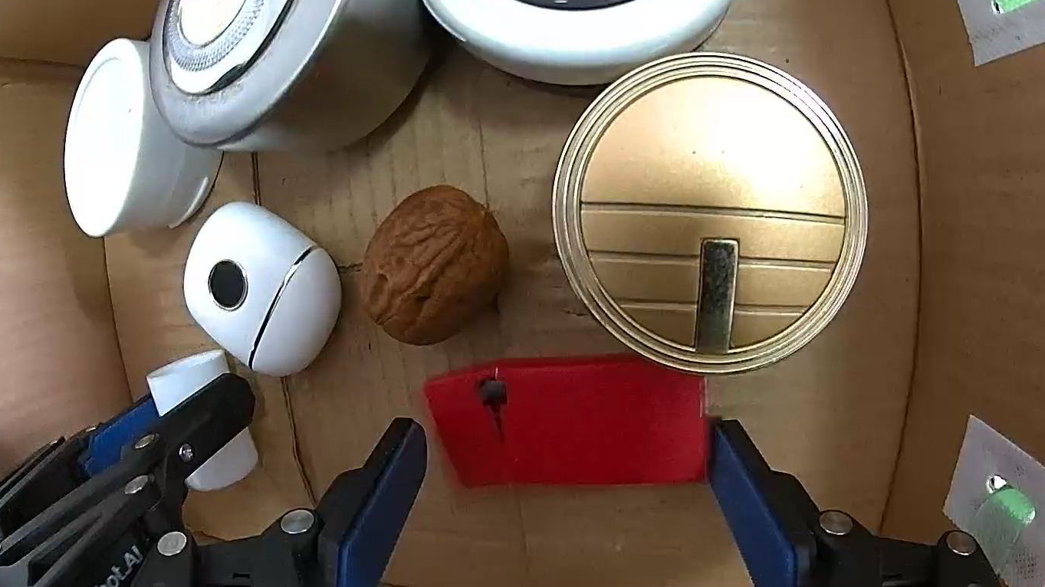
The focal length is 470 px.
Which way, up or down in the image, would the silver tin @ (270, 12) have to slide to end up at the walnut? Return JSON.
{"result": "down"}
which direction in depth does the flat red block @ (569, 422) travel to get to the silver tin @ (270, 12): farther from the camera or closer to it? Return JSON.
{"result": "closer"}
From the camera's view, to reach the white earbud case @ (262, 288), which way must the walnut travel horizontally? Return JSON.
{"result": "left"}
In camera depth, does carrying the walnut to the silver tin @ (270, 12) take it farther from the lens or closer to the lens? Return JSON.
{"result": "closer"}
